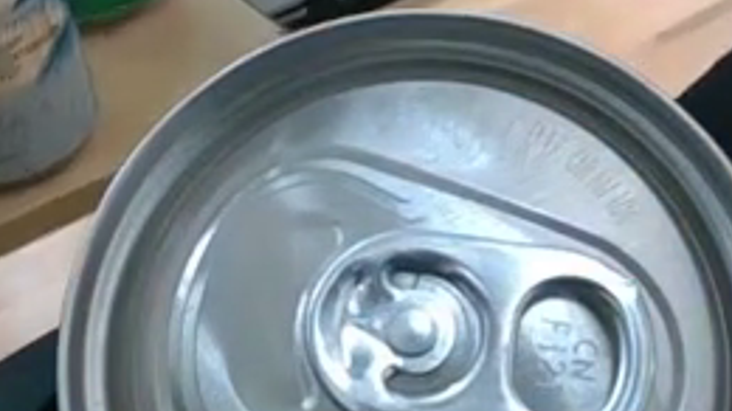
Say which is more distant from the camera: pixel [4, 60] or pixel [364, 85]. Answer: pixel [4, 60]
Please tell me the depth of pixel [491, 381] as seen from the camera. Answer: 0.070m
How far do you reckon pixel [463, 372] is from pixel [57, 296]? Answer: 0.387m
